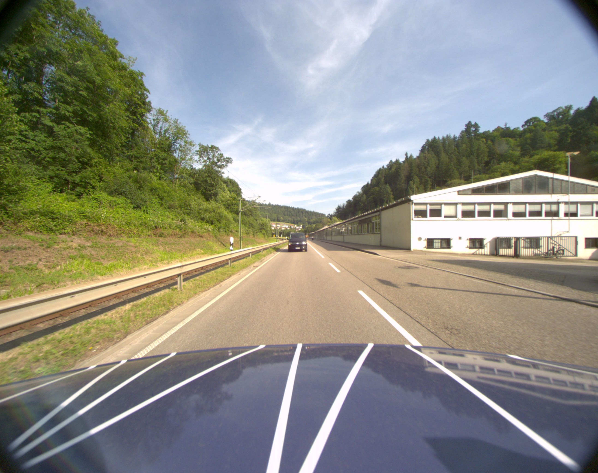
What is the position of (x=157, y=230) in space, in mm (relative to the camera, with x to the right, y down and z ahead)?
(-14327, -804, 21063)

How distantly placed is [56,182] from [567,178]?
4574cm

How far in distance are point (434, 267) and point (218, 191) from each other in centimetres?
6385

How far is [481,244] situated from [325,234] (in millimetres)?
62780

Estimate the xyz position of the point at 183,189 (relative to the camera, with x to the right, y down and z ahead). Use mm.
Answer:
(-32561, -13569, 58464)

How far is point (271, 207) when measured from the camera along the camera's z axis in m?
32.6

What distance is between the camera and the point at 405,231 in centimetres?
1802

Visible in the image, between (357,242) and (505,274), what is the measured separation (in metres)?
26.1

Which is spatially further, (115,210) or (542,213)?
(115,210)

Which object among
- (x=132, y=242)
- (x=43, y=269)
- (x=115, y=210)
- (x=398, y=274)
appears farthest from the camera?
(x=115, y=210)

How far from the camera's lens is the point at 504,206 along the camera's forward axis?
56.2ft

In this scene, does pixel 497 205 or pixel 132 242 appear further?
pixel 497 205

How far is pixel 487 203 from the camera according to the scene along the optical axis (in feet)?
55.4

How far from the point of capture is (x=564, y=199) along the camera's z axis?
16887mm

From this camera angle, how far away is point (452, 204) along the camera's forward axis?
667 inches

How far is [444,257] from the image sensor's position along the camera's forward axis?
1359 cm

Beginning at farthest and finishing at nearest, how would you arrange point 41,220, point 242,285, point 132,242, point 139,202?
point 139,202
point 132,242
point 41,220
point 242,285

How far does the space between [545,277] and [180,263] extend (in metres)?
20.2

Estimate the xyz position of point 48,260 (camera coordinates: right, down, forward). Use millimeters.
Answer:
(-11771, 994, 9810)

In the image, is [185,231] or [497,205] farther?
[185,231]

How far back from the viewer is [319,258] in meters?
15.1

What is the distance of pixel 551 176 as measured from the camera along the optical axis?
16856 millimetres

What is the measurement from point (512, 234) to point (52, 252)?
30.0 meters
